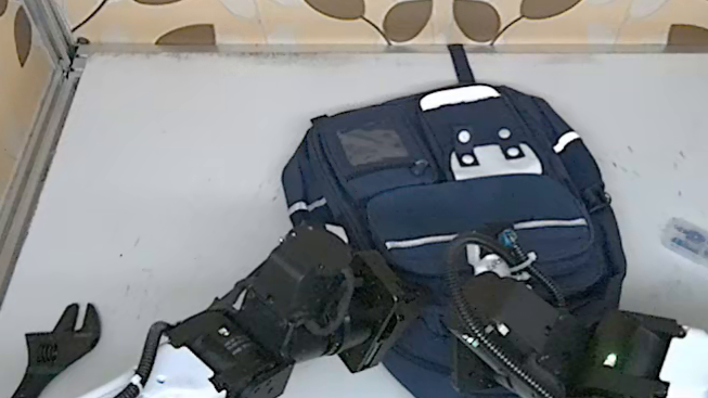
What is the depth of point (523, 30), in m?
1.24
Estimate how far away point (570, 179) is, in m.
1.00
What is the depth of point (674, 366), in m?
0.54
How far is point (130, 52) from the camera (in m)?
1.24
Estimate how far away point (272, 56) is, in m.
1.23
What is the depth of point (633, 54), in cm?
123.4
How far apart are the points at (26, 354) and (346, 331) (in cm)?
44.5
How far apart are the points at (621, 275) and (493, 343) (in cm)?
38.8
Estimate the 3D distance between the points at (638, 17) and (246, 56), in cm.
60.3
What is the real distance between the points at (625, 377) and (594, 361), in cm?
2.6
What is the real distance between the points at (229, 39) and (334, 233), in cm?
66.8
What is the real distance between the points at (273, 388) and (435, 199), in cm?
36.6
